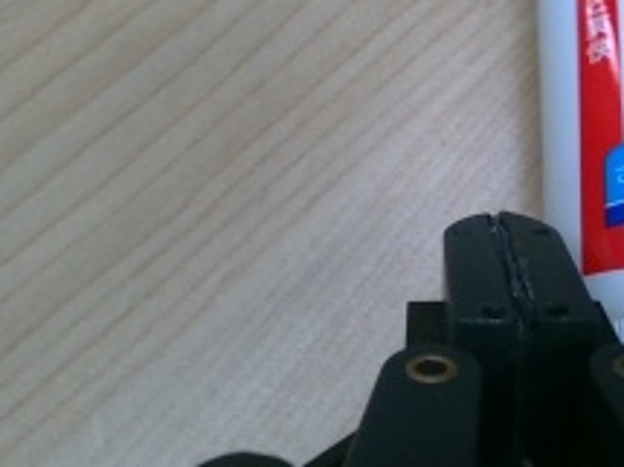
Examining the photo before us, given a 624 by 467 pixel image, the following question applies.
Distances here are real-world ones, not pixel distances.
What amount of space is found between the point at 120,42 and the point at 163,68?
13 mm

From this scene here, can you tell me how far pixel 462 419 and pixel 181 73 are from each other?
0.372 ft

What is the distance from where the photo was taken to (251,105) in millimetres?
145

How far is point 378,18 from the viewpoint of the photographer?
147mm

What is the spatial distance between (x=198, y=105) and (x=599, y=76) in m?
0.086

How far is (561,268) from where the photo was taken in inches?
3.24

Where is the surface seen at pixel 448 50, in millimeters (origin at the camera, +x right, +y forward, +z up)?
(32, 142, 42)

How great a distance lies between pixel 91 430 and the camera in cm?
12.9

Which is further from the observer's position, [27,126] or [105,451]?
[27,126]

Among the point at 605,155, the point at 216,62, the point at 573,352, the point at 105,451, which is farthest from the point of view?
the point at 216,62

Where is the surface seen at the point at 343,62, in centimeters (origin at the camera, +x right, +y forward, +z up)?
(0.8, 14.5, 3.9)

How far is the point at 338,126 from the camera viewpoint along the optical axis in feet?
0.461

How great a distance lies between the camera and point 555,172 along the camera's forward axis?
0.096 metres

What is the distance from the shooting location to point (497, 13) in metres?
0.143

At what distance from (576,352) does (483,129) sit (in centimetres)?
7.3

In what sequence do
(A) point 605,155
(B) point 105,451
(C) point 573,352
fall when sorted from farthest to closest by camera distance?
(B) point 105,451 > (A) point 605,155 > (C) point 573,352

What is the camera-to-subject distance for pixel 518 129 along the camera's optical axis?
0.437 feet

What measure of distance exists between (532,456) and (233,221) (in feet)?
0.267

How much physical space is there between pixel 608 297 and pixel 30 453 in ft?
0.358

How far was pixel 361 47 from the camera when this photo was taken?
0.477 ft

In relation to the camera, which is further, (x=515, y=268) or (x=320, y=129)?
(x=320, y=129)

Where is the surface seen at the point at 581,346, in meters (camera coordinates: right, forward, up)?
(0.033, 0.072, -0.014)

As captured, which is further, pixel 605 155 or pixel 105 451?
pixel 105 451
